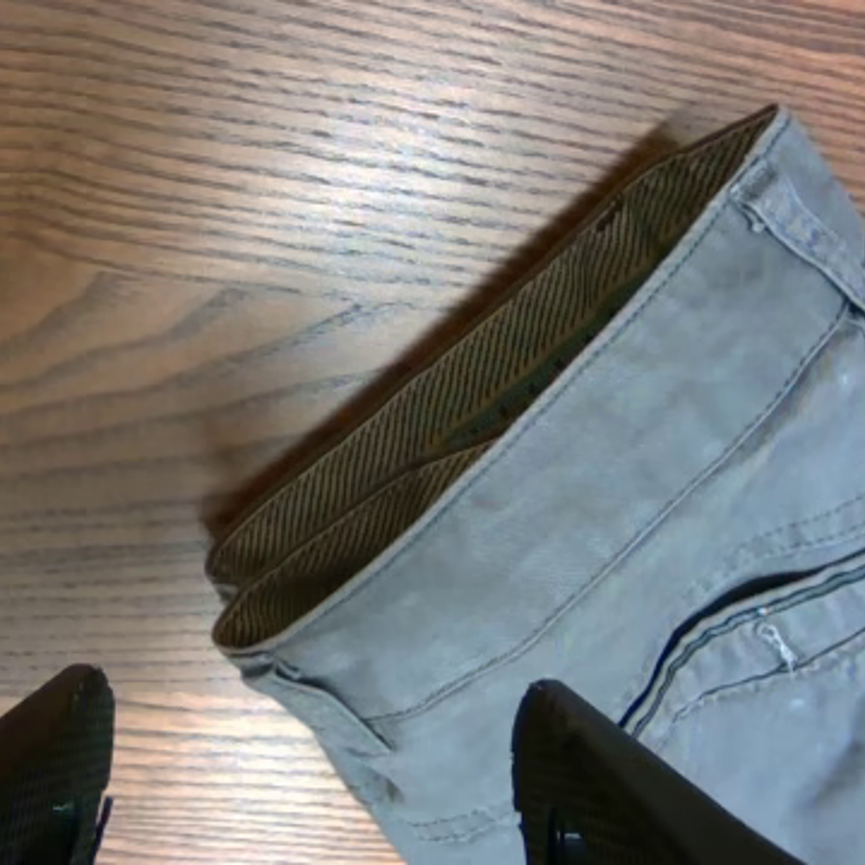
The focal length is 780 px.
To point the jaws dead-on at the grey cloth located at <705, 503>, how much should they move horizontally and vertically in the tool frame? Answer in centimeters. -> right: 10.5 cm; down: 3.7 cm
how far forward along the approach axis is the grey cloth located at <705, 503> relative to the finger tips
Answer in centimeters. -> 11.0 cm
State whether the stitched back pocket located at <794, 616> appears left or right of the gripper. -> right
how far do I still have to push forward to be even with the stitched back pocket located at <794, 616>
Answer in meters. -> 0.117 m
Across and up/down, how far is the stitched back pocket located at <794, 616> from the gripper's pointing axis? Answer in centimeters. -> right: 14.5 cm; down: 8.1 cm
